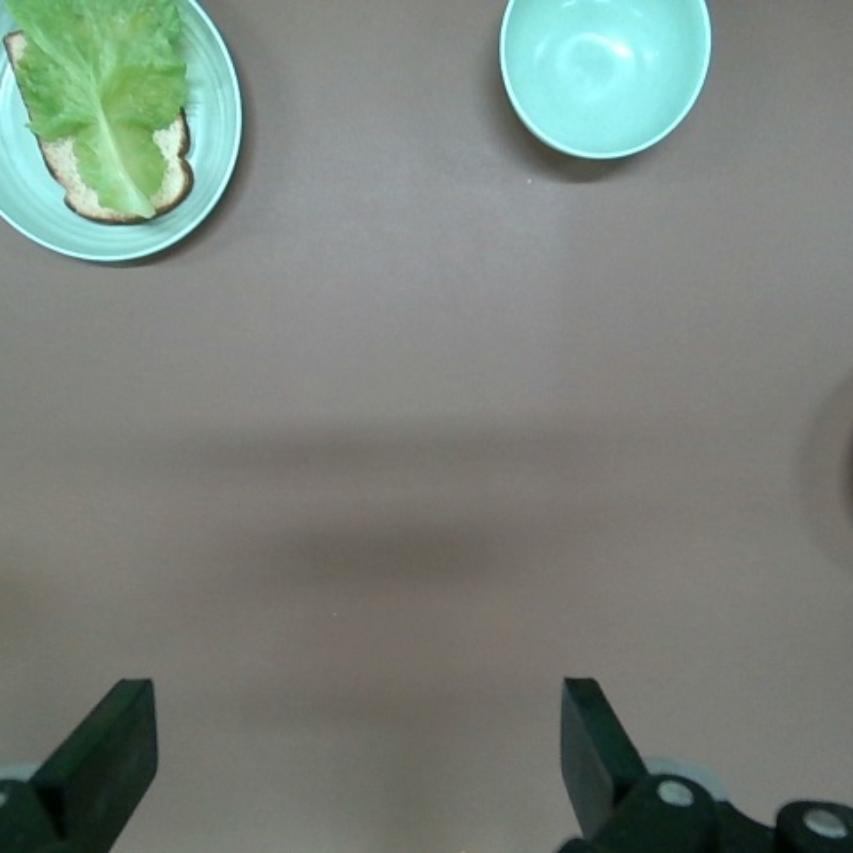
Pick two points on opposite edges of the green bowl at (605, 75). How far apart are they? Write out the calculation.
Physical span ≈ 12.6 cm
Edge pixels: (503, 79), (704, 79)
Apparent span = 704 - 503 = 201 px
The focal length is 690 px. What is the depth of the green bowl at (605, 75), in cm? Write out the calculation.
Distance = focal length * physical span / apparent span = 690 * 12.6 / 201 = 43.3 cm
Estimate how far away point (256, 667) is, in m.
0.572
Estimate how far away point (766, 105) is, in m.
0.490
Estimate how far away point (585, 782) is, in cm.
12.9
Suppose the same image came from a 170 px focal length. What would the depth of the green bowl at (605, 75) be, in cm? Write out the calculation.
Distance = focal length * physical span / apparent span = 170 * 12.6 / 201 = 10.7 cm
